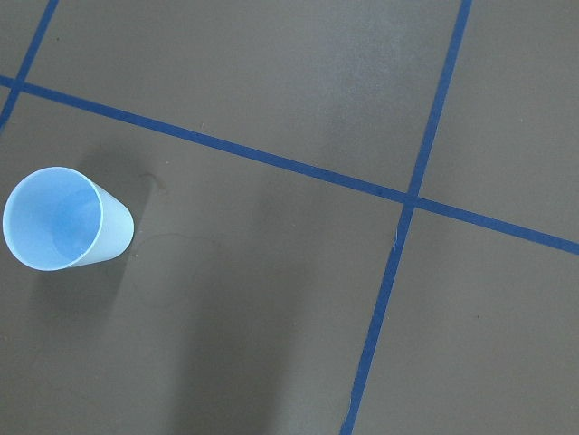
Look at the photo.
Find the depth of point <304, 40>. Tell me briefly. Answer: That's 41.1 cm.
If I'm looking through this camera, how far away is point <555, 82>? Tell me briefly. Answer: That's 39.9 cm.
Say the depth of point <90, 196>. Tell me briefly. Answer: It's about 37.5 cm away.
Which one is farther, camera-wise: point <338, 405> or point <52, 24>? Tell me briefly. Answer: Point <52, 24>, it's more distant.
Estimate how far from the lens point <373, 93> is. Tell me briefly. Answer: 40.2 cm or so.
